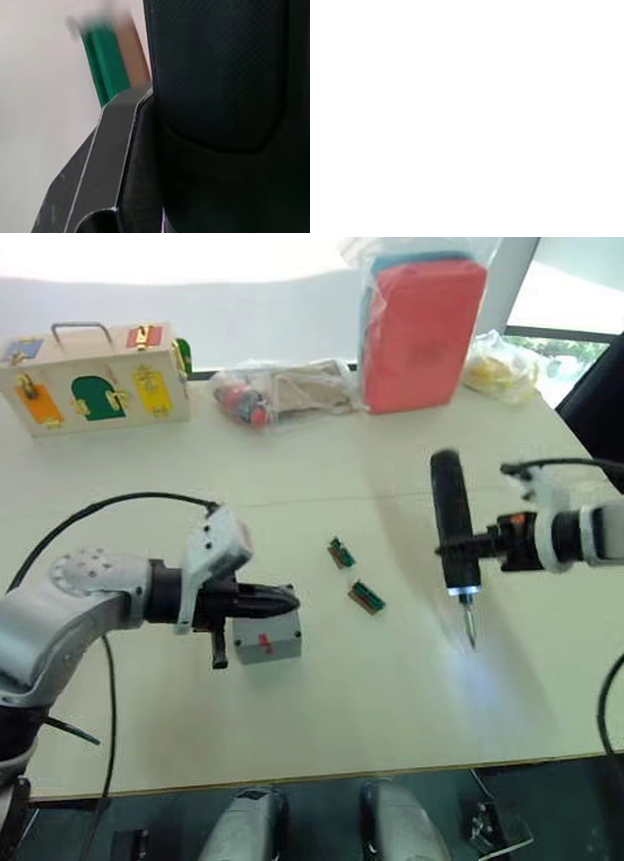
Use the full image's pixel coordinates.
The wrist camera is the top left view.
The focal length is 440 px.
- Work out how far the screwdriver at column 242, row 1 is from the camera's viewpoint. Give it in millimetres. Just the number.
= 61
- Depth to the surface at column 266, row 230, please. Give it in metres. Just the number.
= 0.080
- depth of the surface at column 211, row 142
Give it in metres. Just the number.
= 0.074
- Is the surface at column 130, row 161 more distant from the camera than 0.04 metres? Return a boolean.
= True
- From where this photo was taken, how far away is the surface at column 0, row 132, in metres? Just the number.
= 0.256
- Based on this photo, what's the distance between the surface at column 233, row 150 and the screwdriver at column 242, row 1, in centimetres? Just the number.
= 2.5
